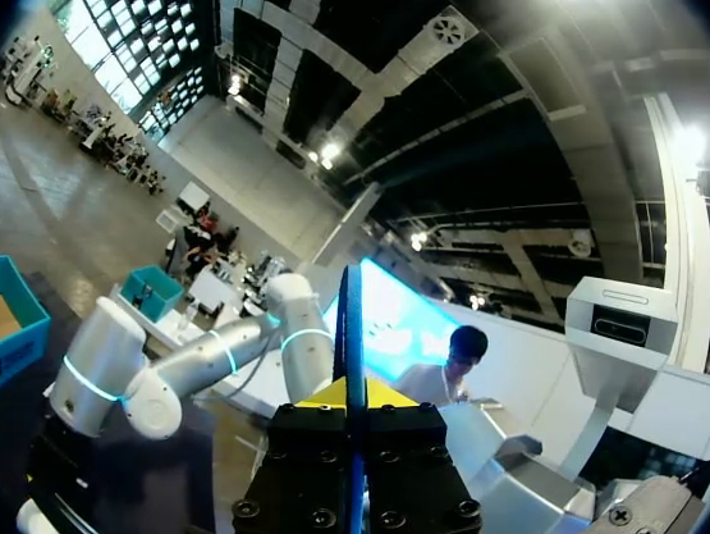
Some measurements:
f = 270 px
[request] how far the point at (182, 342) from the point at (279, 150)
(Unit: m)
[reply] about 7.08 m
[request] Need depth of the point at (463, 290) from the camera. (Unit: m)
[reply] about 7.35 m
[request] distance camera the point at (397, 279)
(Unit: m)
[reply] about 1.97 m
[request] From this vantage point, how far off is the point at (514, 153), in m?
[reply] about 3.47 m
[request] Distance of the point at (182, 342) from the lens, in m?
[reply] about 1.25 m
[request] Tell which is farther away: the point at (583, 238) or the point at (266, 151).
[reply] the point at (266, 151)
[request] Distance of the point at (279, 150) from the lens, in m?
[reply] about 7.11 m
